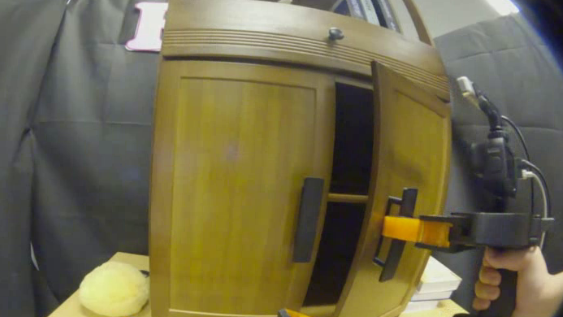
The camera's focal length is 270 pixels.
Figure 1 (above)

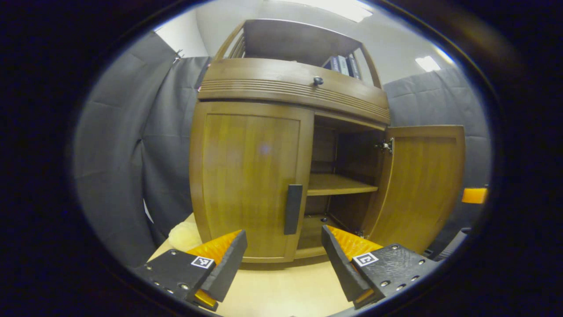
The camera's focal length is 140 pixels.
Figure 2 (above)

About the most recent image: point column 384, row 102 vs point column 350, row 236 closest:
Point column 350, row 236
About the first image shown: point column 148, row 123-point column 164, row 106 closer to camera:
Point column 164, row 106
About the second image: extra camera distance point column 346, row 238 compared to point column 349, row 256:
2.7 cm
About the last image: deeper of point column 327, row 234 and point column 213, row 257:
Point column 327, row 234
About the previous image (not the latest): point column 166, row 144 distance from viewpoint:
28.4 cm
